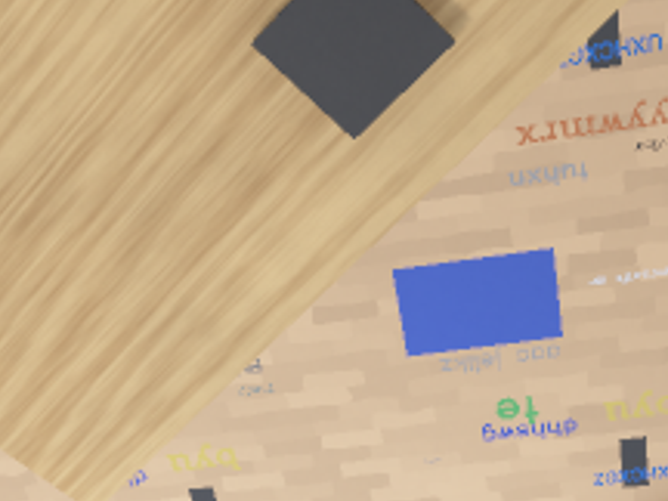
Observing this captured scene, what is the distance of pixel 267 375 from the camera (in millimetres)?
461

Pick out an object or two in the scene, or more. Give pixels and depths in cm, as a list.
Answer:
- tile (354,38): 37.7 cm

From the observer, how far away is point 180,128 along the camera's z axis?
406 mm

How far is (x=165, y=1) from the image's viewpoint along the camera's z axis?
381 mm

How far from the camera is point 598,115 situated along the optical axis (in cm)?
39.3

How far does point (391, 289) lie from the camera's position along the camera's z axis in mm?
436

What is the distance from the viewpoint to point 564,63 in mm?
384
